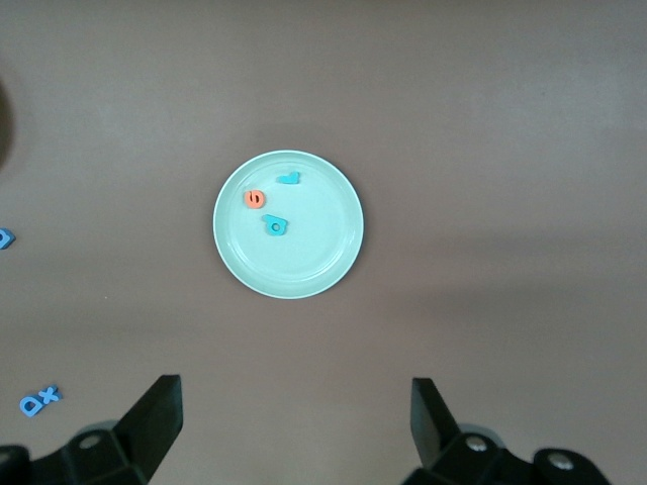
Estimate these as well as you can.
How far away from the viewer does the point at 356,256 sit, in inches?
approx. 20.6 inches
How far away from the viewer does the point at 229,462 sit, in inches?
approx. 24.4 inches
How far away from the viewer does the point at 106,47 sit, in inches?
approx. 19.7 inches
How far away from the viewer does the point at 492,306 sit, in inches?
approx. 22.2 inches
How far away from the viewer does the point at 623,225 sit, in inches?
approx. 21.3 inches
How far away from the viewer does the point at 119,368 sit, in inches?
approx. 23.2 inches
